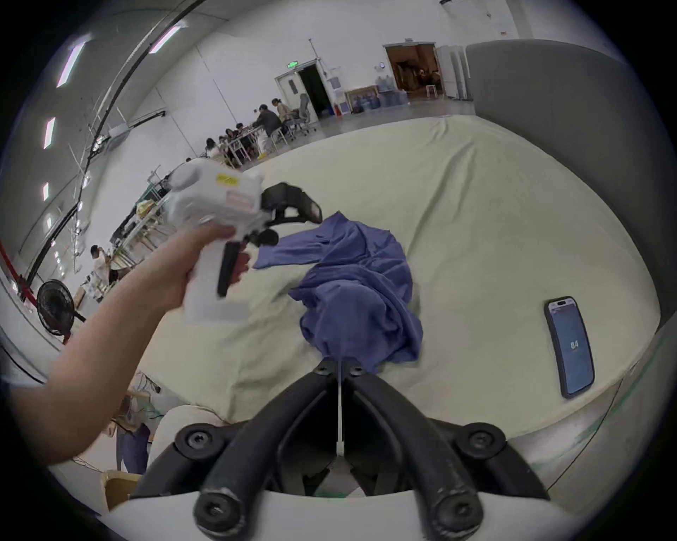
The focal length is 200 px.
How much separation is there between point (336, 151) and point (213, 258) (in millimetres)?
873

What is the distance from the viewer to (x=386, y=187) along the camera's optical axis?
0.508m

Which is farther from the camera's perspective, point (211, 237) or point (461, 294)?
point (461, 294)

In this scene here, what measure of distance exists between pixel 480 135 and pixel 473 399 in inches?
38.61

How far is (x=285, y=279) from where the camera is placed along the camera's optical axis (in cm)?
40.8

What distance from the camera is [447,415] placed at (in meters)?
0.173

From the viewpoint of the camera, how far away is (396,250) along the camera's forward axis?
34.0cm

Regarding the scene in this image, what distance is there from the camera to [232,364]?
0.312 meters

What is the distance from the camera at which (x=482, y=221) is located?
330mm

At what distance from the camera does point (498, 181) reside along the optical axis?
38.5cm

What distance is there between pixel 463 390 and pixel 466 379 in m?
0.014

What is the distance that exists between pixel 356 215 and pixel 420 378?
37.4cm

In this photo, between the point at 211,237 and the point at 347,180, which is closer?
the point at 211,237

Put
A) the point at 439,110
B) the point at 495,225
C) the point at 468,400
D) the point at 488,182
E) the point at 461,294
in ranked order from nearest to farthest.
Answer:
the point at 468,400 < the point at 461,294 < the point at 495,225 < the point at 488,182 < the point at 439,110

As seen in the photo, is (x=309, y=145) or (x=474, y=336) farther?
(x=309, y=145)

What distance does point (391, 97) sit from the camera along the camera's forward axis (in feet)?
13.416

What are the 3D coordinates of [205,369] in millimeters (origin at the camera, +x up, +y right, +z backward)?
(-203, -275, -322)

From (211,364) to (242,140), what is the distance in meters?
5.901

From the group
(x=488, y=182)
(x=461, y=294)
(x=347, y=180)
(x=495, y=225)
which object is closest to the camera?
(x=461, y=294)

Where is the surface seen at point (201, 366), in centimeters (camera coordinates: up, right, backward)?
(-20.3, -29.0, -33.1)

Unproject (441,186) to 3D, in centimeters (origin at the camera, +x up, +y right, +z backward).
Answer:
(21.3, 26.0, -43.7)

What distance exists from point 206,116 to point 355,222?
8.575 metres

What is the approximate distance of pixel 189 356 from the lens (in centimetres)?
35.8
